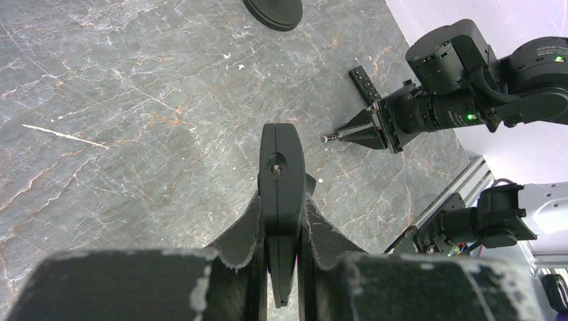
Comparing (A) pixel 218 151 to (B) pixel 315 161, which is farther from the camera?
(B) pixel 315 161

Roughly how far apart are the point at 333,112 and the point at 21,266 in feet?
1.41

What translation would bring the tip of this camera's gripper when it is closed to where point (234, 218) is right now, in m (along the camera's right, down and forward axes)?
(-0.063, 0.050, 0.196)

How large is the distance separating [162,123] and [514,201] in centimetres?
51.3

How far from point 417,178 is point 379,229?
0.16 m

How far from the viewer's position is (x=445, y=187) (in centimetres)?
61.5

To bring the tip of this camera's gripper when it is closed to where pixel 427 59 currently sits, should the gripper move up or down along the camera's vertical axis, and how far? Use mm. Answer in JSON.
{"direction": "up", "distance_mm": 126}

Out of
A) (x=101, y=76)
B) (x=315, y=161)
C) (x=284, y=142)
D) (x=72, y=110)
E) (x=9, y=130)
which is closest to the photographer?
(x=284, y=142)

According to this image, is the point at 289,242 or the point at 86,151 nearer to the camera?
the point at 289,242

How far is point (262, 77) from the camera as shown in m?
0.43

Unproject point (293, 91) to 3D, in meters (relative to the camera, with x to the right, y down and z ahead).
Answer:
(0.007, -0.110, 0.458)

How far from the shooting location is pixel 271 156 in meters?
0.09

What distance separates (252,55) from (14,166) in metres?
0.31

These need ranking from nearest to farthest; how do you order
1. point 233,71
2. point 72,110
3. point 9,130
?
point 9,130 < point 72,110 < point 233,71

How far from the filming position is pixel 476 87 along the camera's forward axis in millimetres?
307

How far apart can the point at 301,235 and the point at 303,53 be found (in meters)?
0.46

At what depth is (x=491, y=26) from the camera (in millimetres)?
637

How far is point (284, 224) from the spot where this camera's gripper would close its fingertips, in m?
0.06

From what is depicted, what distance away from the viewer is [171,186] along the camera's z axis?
1.043 feet

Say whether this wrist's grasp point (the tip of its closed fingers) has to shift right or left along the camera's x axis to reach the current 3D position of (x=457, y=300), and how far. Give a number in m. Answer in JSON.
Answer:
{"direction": "right", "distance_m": 0.021}

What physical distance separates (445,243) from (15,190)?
2.007ft

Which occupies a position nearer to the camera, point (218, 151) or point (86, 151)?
point (86, 151)

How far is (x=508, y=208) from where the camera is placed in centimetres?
43.6

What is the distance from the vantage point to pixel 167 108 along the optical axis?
341 millimetres

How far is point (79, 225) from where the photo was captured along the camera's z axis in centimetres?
26.4

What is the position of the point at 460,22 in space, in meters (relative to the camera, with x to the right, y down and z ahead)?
(0.175, -0.141, 0.290)

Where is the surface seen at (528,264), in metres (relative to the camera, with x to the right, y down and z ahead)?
(0.593, 0.257, 0.705)
